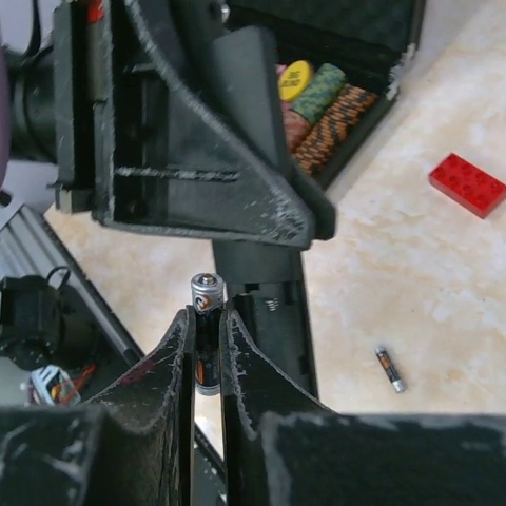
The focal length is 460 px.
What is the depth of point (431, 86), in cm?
50.0
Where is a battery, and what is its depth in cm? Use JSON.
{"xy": [382, 353], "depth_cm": 41.4}
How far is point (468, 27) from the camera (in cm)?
50.7
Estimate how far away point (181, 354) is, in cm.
10.4
